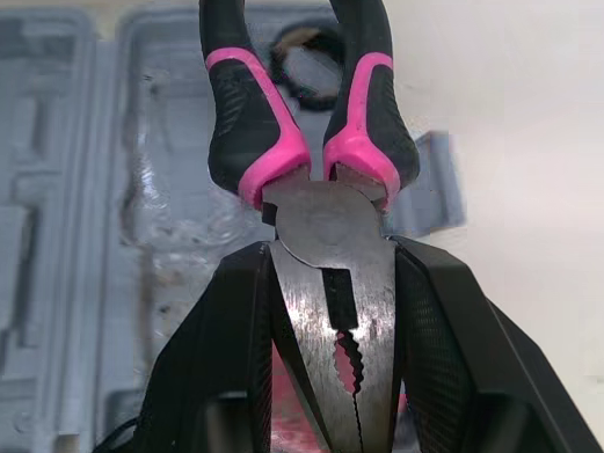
Query: Tell which is farther away: the spot at (380, 61) or the spot at (20, 437).
Result: the spot at (20, 437)
Query: Along the viewing direction, how far away is the spot at (137, 8)? Give it in centimeters.
Result: 21 centimeters
Query: closer one? the spot at (115, 411) / the spot at (344, 7)
Result: the spot at (344, 7)
Query: Tell me the distance from the viewpoint to the spot at (51, 52). Give it in centimeters.
Result: 20 centimeters
Query: Let me know the depth of the spot at (254, 155). Give it in centimeters.
Result: 10 centimeters
Query: If I drew a straight line from the spot at (380, 61) to the spot at (51, 52), how long would it be? Give it in centimeters.
Result: 17 centimeters
